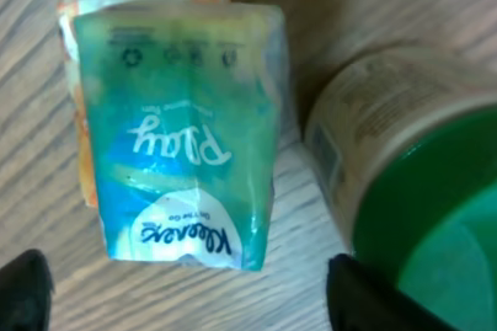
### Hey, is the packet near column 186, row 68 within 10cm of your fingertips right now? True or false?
True.

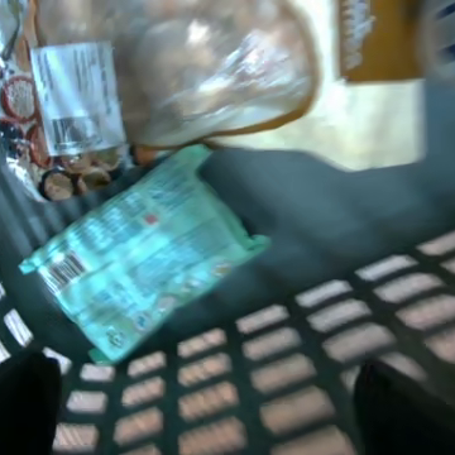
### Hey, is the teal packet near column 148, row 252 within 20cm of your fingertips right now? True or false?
True.

